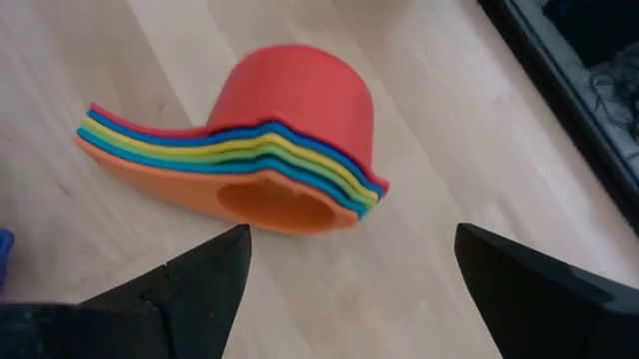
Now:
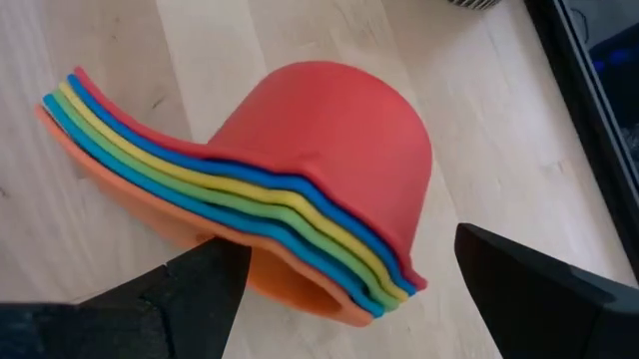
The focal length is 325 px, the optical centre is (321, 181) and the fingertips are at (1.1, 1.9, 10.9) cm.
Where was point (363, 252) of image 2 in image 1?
[334, 166]
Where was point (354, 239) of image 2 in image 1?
[324, 157]
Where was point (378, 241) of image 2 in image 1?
[342, 156]
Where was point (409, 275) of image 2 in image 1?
[373, 179]
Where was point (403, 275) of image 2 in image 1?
[368, 179]
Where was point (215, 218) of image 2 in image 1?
[225, 171]
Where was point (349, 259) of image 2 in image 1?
[326, 172]
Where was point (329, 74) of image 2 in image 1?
[283, 52]
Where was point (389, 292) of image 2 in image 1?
[362, 193]
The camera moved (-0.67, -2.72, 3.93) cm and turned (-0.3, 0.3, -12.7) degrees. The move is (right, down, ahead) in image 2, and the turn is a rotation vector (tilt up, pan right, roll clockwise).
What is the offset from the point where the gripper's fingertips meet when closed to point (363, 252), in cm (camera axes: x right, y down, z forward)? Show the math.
Same point in image 1: (334, 166)
Lens distortion: small
With the camera's turn undone = (334, 166) rotated by (0.3, -0.3, 12.7) degrees = (335, 167)
Shift in y = 167 - 252 = -85 px
Pixels from centre = 167 - 181 = -14 px
Depth = (focal length * move down - pixels from centre * move ahead) / shift = (325 * (-2.72) - (-14) * 3.93) / (-85) = (-884 - (-55.02)) / (-85) = -828.98 / (-85) = 9.8 cm
Right of the camera = (x - centre x) * depth / focal length = (363 - 321) * 9.8 / 325 = 1.3 cm
Down from the camera = (y - centre y) * depth / focal length = (252 - 181) * 9.8 / 325 = 2.1 cm
From the fingertips = (right, down, depth) - fingertips = (1.3, 2.1, 9.8) - (1.1, 1.9, 10.9) = (0.2, 0.2, -1.1) cm
Would the fingertips close on that exact spot? yes
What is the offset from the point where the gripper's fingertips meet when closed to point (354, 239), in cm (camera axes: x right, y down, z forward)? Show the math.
Same point in image 1: (324, 157)
Lens distortion: small
With the camera's turn undone = (324, 157) rotated by (0.3, -0.3, 12.7) degrees = (328, 156)
Shift in y = 156 - 239 = -83 px
Pixels from centre = 156 - 181 = -25 px
Depth = (focal length * move down - pixels from centre * move ahead) / shift = (325 * (-2.72) - (-25) * 3.93) / (-83) = (-884 - (-98.25)) / (-83) = -785.75 / (-83) = 9.5 cm
Right of the camera = (x - centre x) * depth / focal length = (354 - 321) * 9.5 / 325 = 1.0 cm
Down from the camera = (y - centre y) * depth / focal length = (239 - 181) * 9.5 / 325 = 1.7 cm
From the fingertips = (right, down, depth) - fingertips = (1.0, 1.7, 9.5) - (1.1, 1.9, 10.9) = (-0.1, -0.2, -1.4) cm
Would the fingertips close on that exact spot? yes
